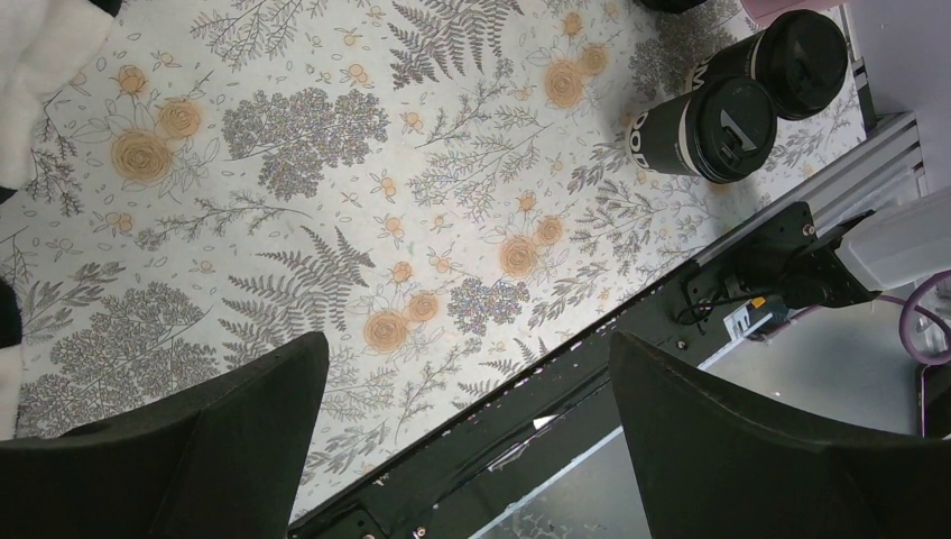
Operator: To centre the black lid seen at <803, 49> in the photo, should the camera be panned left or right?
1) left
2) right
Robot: 2
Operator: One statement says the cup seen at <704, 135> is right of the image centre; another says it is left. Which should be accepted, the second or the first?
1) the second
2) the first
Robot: 2
